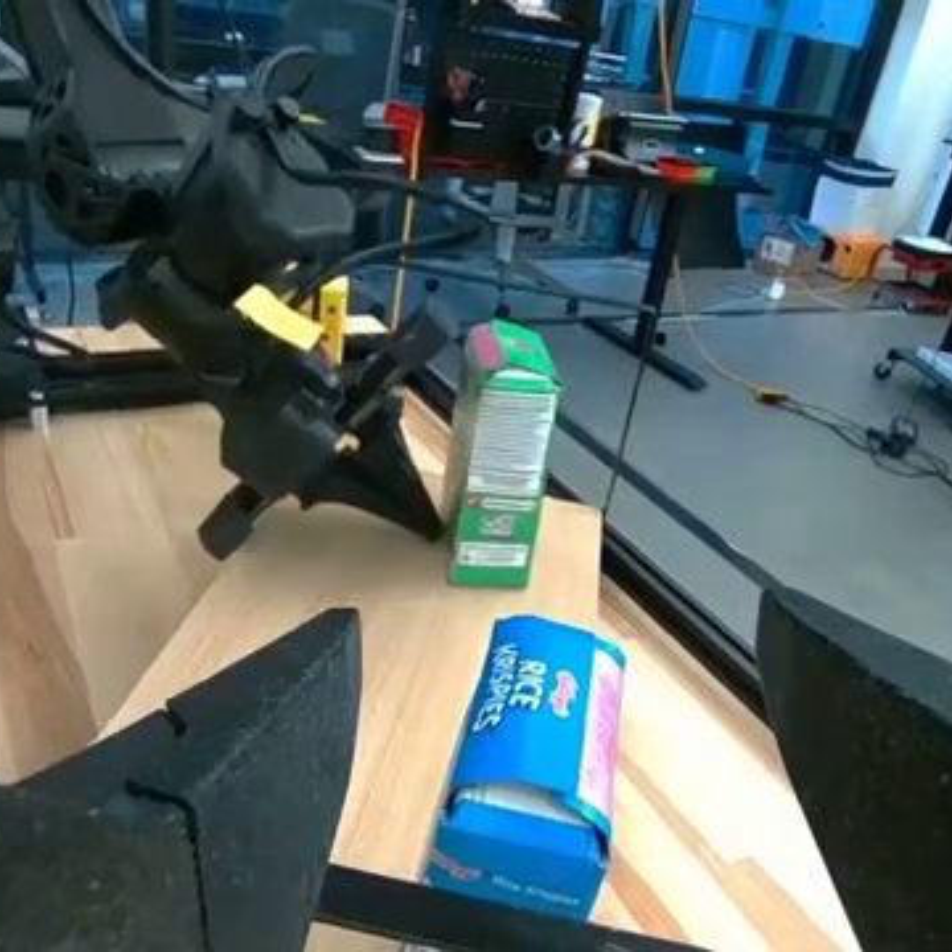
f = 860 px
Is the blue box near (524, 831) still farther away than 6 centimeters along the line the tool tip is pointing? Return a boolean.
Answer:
false
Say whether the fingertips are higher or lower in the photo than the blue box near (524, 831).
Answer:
higher
